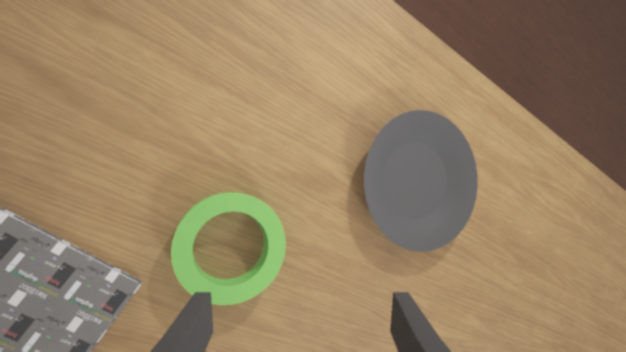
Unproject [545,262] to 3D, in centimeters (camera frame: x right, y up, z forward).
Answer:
(39.7, -14.8, 52.6)

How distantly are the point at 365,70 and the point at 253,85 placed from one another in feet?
0.49

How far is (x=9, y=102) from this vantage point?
27.2cm

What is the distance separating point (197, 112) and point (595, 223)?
718 mm

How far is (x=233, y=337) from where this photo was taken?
1.105ft

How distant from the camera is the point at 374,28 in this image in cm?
41.0

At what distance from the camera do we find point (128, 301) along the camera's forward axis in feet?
0.99

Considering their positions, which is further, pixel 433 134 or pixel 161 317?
pixel 433 134

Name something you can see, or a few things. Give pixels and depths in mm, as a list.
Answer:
- plate [421,181]: 429 mm

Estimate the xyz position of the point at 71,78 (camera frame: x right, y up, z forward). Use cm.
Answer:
(-22.6, 9.1, 28.9)

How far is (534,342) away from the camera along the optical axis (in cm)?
51.2

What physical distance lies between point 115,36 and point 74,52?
39mm

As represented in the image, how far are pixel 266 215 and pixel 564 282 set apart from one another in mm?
558

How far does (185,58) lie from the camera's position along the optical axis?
325mm

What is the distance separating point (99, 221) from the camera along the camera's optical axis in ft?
0.96

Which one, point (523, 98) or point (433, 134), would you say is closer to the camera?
point (433, 134)

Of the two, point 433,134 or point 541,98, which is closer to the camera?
point 433,134

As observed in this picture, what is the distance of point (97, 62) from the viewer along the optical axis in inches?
11.66
